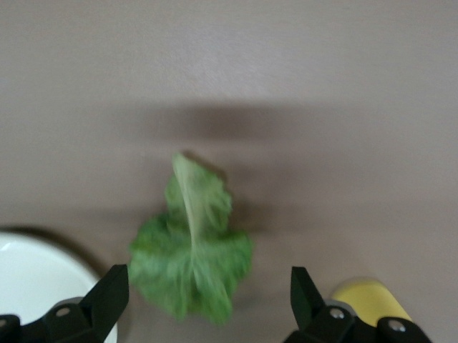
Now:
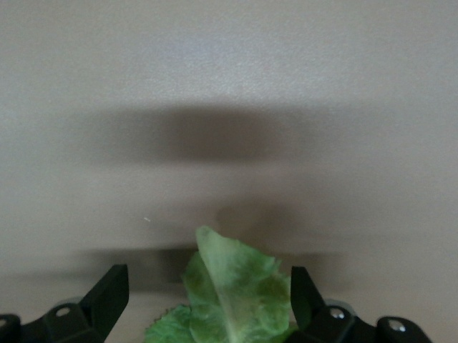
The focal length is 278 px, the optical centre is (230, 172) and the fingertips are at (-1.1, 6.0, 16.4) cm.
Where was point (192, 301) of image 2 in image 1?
[169, 207]
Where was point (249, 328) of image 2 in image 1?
[202, 221]
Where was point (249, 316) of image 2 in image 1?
[202, 214]
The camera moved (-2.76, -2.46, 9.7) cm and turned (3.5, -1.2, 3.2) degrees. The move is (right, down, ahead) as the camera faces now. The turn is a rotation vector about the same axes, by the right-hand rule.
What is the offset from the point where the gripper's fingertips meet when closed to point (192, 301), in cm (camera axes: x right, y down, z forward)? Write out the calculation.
In image 1: (169, 207)
Lens distortion: small
Corrected for the turn = (169, 207) rotated by (-3.5, 1.2, -3.2) degrees = (177, 227)
Parallax in y = 227 - 301 = -74 px
Pixels from centre = 227 - 172 = 55 px
Depth = (focal length × move down - pixels from centre × move ahead) / parallax = (278 × (-2.46) - 55 × 9.7) / (-74) = (-683.88 - 533.5) / (-74) = -1217.38 / (-74) = 16.5 cm
Right of the camera ≈ -2.3 cm
Down from the camera ≈ 7.8 cm
Offset = (right, down, depth) - fingertips = (-2.3, 7.8, 16.5) - (-1.1, 6.0, 16.4) = (-1.2, 1.8, 0.1) cm
Between the fingers? maybe
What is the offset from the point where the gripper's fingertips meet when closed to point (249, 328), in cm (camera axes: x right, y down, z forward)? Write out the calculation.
In image 1: (202, 221)
Lens distortion: small
Corrected for the turn = (202, 221) rotated by (-3.5, 1.2, -3.2) degrees = (211, 240)
Parallax in y = 240 - 328 = -88 px
Pixels from centre = 240 - 172 = 68 px
Depth = (focal length × move down - pixels from centre × move ahead) / parallax = (278 × (-2.46) - 68 × 9.7) / (-88) = (-683.88 - 659.6) / (-88) = -1343.48 / (-88) = 15.3 cm
Right of the camera = (x - centre x) × depth / focal length = (249 - 230) × 15.3 / 278 = 1.0 cm
Down from the camera = (y - centre y) × depth / focal length = (328 - 172) × 15.3 / 278 = 8.6 cm
Offset = (right, down, depth) - fingertips = (1.0, 8.6, 15.3) - (-1.1, 6.0, 16.4) = (2.1, 2.6, -1.1) cm
Between the fingers? no
